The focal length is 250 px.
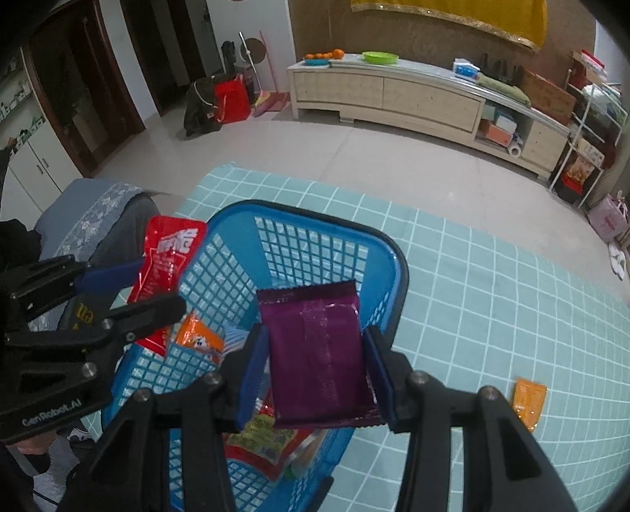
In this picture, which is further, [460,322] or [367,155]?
[367,155]

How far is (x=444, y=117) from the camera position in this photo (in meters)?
1.055

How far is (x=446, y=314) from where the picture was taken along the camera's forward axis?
0.261 meters

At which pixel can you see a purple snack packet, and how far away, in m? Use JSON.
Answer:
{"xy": [313, 380], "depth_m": 0.105}

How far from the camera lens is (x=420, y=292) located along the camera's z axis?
281 millimetres

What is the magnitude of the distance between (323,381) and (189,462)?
0.075 metres

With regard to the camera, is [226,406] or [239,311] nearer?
[226,406]

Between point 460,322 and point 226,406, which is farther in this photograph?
point 460,322

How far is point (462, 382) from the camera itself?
0.214 m

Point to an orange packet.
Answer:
[527,400]

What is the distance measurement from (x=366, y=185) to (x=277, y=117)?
0.906 m

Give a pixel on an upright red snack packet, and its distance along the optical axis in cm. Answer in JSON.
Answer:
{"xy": [166, 270], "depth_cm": 12.7}

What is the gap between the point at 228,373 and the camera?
76 millimetres

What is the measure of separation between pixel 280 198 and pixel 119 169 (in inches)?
78.55

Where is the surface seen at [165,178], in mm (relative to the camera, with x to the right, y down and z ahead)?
(-895, -471, 1259)

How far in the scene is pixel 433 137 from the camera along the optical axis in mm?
1216

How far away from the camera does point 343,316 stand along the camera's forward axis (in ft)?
0.385

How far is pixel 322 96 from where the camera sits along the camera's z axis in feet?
4.070

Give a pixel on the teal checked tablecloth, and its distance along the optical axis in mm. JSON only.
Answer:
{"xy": [497, 294], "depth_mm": 264}

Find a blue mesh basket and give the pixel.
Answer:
[313,217]

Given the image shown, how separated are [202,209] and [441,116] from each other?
1277mm

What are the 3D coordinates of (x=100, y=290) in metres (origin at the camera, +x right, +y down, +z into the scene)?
(-0.131, 0.019, 0.109)
